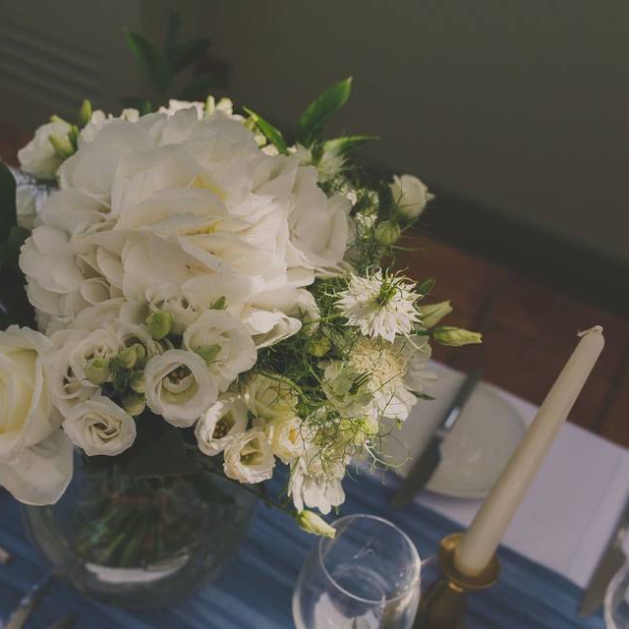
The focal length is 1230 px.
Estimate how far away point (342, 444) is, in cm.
63.3
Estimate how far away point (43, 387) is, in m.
0.622
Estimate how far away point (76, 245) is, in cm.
62.1
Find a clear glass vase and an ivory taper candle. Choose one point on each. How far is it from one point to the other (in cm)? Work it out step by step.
Clear glass vase: at (141, 534), depth ≈ 76.9 cm
Ivory taper candle: at (527, 459), depth ≈ 67.6 cm
Gap in the image plane ≈ 22.1 cm
Depth gap = 76.9 − 67.6 = 9.3 cm
Total distance = √(gap in the image plane² + depth gap²) = √(22.1² + 9.3²) = 24.0 cm
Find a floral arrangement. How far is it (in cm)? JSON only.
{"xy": [169, 301], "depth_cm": 61.0}
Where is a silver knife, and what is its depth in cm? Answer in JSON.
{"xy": [434, 445], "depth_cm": 88.2}
